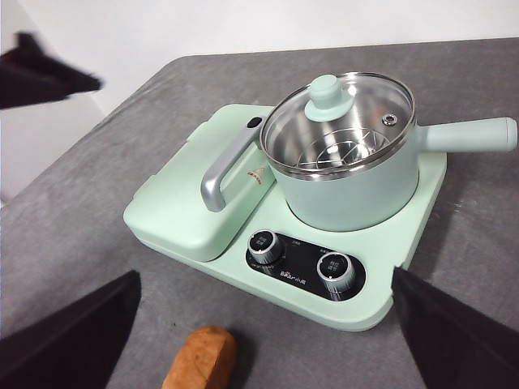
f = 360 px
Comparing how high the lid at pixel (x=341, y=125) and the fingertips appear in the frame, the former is higher.
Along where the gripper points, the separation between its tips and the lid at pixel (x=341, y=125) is 25.3 centimeters.
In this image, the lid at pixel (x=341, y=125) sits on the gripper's right.
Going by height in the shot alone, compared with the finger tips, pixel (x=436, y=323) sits lower.
